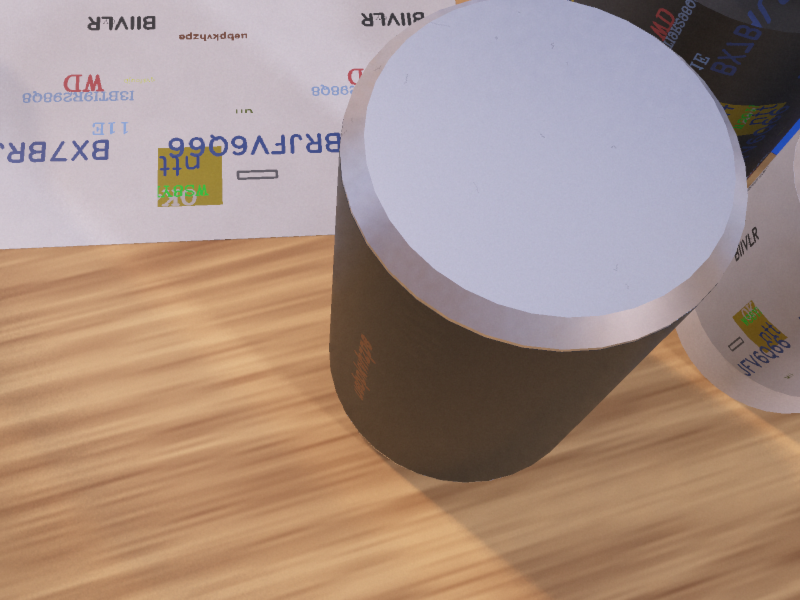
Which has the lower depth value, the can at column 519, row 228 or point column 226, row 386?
can at column 519, row 228
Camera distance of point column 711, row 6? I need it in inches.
7.9
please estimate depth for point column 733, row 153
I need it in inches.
6.2
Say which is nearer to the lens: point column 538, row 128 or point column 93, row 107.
point column 538, row 128
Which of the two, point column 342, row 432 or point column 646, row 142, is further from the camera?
point column 342, row 432
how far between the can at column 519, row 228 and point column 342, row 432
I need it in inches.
4.5
